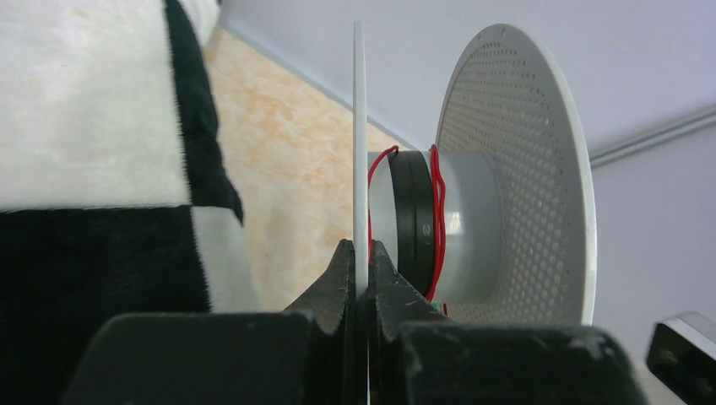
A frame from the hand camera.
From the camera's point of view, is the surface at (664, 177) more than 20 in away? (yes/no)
Yes.
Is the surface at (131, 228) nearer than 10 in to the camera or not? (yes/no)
Yes.
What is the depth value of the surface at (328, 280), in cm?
Its depth is about 10.0 cm.
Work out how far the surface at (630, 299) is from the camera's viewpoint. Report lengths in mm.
Estimated at 744 mm.
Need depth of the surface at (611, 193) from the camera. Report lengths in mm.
It's 830 mm away.
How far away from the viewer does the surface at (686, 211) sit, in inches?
Approximately 28.6 in.
